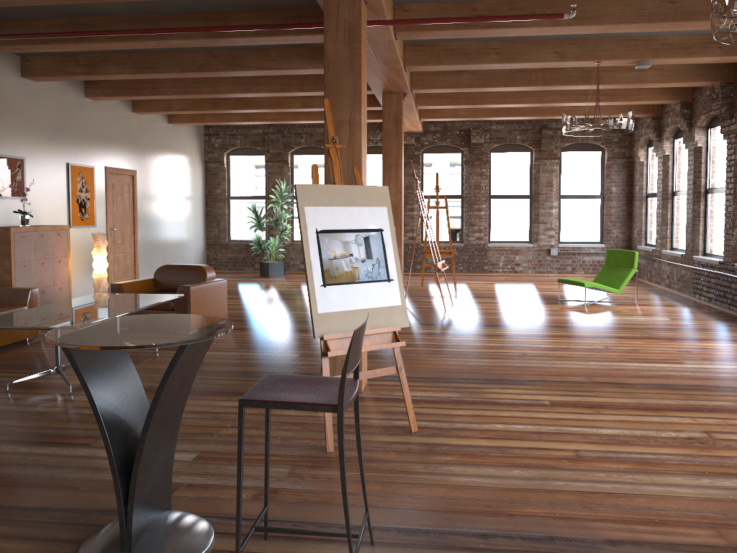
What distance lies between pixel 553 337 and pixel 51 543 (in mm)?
5532

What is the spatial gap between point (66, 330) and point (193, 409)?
6.91 feet

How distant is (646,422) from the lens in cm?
421

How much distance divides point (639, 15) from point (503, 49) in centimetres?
184

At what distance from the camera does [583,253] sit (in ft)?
44.7

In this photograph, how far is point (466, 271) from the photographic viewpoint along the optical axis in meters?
13.9

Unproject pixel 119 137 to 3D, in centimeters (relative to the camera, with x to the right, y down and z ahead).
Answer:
(-419, -184, 1071)

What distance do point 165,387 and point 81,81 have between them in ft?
28.0

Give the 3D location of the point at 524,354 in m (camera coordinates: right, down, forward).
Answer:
(1.52, 1.05, 6.21)

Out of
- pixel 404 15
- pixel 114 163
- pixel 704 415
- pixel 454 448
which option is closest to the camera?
pixel 454 448

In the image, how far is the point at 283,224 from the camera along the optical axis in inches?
539

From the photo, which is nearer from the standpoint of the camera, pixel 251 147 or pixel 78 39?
pixel 78 39

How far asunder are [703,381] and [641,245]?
328 inches

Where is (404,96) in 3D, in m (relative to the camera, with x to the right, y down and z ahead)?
(0.53, -2.20, 9.30)

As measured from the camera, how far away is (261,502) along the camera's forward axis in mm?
3056

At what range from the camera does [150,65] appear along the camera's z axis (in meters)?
8.01

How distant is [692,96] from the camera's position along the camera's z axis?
10.0 metres

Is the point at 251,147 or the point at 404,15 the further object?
the point at 251,147

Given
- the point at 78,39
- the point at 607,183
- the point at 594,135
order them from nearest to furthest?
1. the point at 78,39
2. the point at 594,135
3. the point at 607,183

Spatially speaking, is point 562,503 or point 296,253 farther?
point 296,253

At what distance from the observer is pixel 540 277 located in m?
13.4

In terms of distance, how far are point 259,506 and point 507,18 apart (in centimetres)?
431

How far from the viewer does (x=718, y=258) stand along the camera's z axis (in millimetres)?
9449
